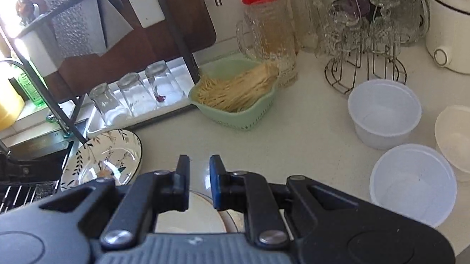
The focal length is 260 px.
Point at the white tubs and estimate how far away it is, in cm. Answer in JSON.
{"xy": [383, 113], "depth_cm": 34.8}
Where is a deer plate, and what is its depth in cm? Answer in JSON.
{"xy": [107, 157], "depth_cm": 49.0}
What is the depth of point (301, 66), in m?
0.518
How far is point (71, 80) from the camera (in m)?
0.551
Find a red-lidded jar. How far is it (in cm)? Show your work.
Location: (267, 24)
Edges: (237, 37), (294, 31)
Span in the image = √((294 − 237)² + (37 − 31)²) = 57 px
Physical span ≈ 10.9 cm
Distance = focal length × physical span ÷ span in the image = 260 × 10.9 ÷ 57 = 49.7 cm
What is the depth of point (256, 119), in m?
0.425
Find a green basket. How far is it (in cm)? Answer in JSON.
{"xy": [237, 95], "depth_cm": 42.0}
